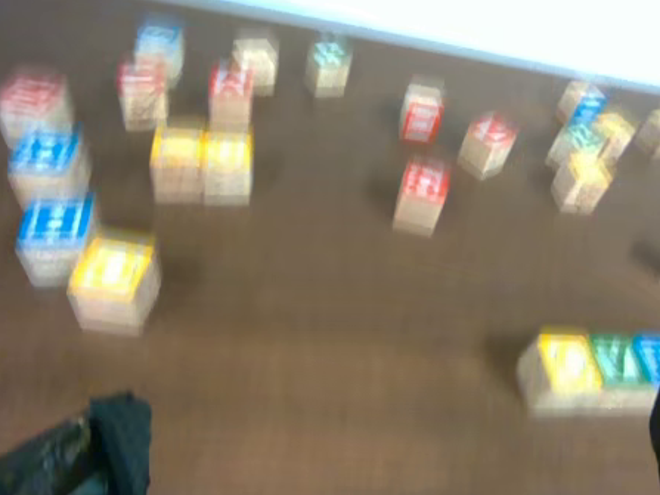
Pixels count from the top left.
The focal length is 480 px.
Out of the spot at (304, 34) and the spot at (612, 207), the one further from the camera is the spot at (304, 34).
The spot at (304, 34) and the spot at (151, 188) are 11.8 in apart.
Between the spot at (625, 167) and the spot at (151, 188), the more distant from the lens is the spot at (625, 167).
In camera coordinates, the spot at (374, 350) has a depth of 10.5 in.
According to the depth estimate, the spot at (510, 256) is 13.4 in from the camera.
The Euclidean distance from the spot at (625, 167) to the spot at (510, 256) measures 8.4 in.
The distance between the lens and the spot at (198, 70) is 18.0 in.
